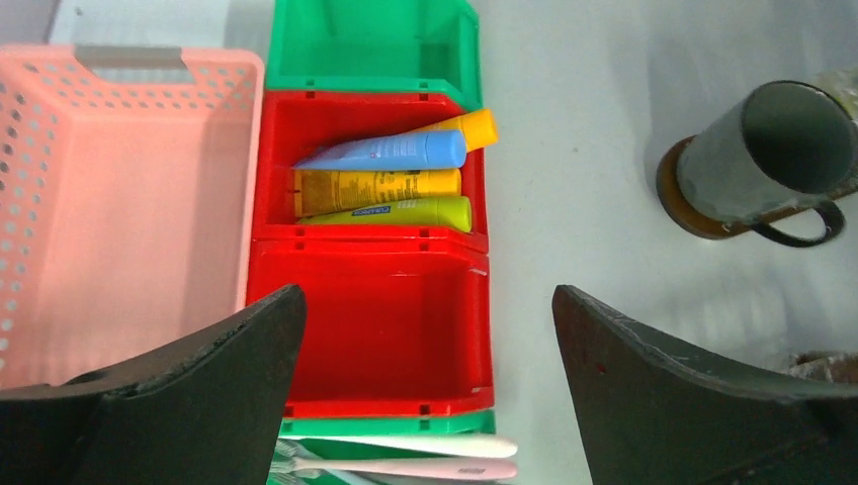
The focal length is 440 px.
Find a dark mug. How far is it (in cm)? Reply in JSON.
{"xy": [727, 169], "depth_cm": 32.6}
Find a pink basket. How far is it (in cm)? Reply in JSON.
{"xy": [130, 147], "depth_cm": 39.7}
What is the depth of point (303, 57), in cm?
38.8
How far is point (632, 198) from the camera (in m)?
0.417
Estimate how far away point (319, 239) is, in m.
0.308
